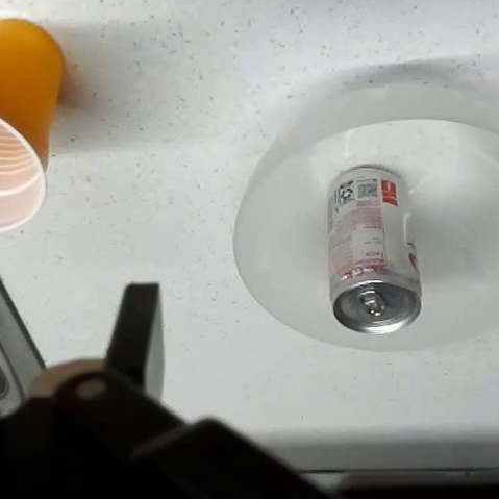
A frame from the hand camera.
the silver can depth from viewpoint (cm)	47
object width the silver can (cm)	5
